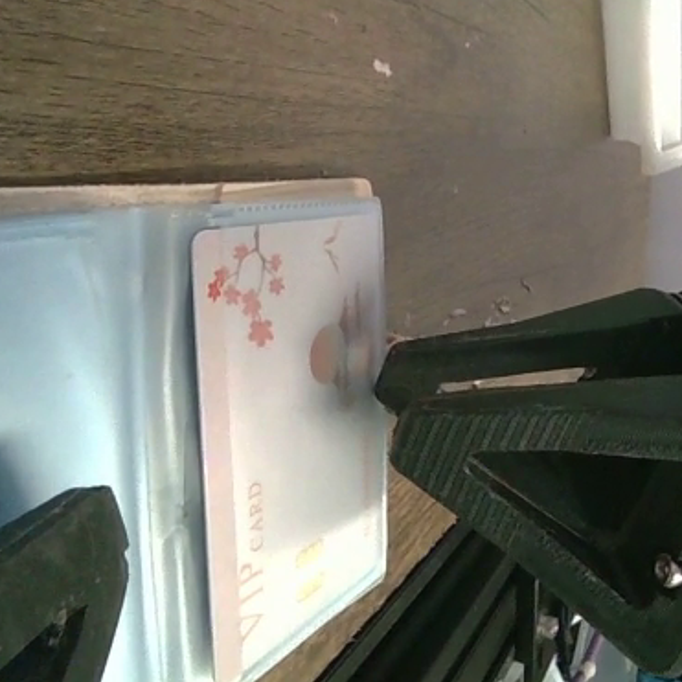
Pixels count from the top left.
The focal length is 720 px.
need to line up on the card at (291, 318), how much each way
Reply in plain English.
The end effector points straight at the card after shifting 31 millimetres left and 1 millimetre up.

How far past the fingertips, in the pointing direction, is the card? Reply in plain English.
Only counting the approach direction, the card is forward of the fingertip plane by 55 millimetres.

